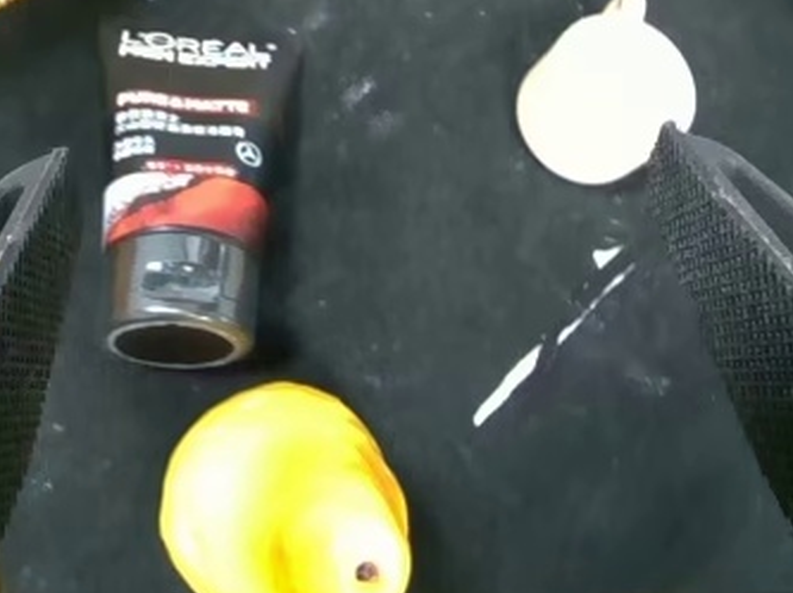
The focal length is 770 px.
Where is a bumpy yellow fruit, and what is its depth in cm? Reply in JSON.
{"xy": [279, 503], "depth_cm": 18.9}
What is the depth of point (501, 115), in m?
0.307
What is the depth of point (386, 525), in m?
0.181
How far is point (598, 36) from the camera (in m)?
0.283
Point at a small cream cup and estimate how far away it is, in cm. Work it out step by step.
Pixel: (601, 98)
Opposite edges: (528, 149), (675, 47)
Span in pixels = √((675 − 528)² + (149 − 47)²) = 179 px
Actual span ≈ 6.4 cm
Depth = focal length × actual span / span in pixels = 770 × 6.4 / 179 = 27.5 cm
